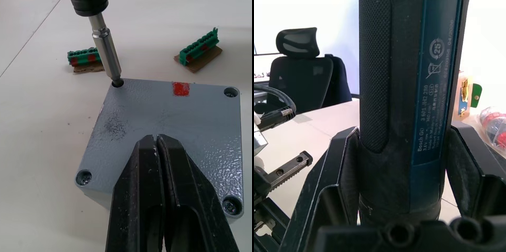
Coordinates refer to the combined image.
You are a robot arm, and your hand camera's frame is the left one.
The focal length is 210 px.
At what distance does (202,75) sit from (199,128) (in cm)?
12.2

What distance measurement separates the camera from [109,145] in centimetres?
10.8

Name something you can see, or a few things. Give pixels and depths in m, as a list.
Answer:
- grey lid [173, 123]: 0.110 m

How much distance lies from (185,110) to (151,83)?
2.9 centimetres

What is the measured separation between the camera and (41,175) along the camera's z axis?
0.574 ft

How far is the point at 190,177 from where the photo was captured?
66 mm

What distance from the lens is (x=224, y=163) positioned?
3.66 inches

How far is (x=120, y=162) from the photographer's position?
0.327 feet

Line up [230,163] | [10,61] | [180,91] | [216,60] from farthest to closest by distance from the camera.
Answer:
[10,61], [216,60], [180,91], [230,163]

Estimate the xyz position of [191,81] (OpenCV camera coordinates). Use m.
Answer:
(0.066, -0.045, 0.205)

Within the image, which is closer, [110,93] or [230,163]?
[230,163]

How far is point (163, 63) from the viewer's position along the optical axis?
0.225 metres

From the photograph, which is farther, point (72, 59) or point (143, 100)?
point (72, 59)

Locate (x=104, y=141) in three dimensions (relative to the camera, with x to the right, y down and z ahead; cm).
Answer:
(-1.1, 0.8, 11.1)

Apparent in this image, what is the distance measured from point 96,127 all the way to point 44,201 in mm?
85

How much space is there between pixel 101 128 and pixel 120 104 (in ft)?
0.065

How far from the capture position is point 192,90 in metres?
0.120

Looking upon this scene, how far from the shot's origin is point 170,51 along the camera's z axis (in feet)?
0.768
